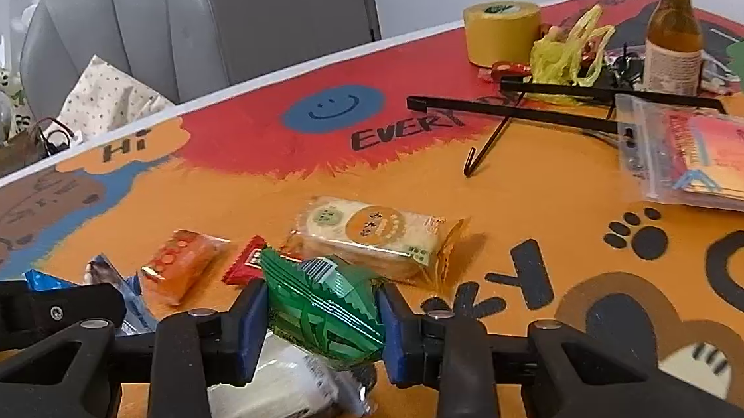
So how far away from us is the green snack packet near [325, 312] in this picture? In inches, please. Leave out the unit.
5.0
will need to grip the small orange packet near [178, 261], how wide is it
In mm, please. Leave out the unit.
30
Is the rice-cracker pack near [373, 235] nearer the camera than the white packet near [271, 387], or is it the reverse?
white packet
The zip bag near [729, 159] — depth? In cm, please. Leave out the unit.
24.2
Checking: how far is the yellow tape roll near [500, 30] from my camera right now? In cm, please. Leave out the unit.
44.0
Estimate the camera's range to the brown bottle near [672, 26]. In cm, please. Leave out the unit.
31.4
